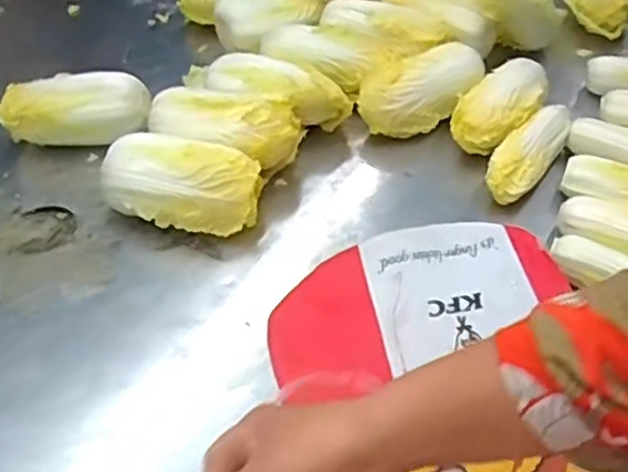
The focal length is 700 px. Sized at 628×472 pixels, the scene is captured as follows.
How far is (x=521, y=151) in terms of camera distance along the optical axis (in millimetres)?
636

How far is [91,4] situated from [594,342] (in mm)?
790

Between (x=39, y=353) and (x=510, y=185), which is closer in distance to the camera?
(x=39, y=353)

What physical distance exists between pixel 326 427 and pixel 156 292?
0.270 m

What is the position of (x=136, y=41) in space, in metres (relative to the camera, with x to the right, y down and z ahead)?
(-0.214, -0.236, 0.849)

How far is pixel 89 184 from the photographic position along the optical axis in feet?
2.274

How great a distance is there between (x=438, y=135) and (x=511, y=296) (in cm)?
20.5

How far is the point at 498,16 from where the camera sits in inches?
28.99

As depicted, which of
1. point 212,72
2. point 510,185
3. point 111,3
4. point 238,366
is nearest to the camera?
point 238,366

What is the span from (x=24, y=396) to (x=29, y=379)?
1.3 cm

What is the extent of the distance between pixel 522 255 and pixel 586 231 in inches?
2.29

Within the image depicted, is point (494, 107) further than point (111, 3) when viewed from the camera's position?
No

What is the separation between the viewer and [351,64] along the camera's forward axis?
2.339ft

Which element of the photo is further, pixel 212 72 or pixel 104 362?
pixel 212 72

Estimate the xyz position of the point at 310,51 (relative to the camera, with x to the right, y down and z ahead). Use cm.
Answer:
(-0.4, -19.2, 71.6)

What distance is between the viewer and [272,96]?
25.40 inches

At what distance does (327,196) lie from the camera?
679mm

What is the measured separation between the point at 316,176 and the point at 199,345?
0.221 metres

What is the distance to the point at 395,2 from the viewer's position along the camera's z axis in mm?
773

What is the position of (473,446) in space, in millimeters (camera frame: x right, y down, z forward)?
(84, 109, 364)

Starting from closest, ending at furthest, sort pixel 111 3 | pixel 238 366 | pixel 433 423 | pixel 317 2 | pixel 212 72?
pixel 433 423 < pixel 238 366 < pixel 212 72 < pixel 317 2 < pixel 111 3

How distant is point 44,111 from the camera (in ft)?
2.247

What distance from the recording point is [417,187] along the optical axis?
672 millimetres
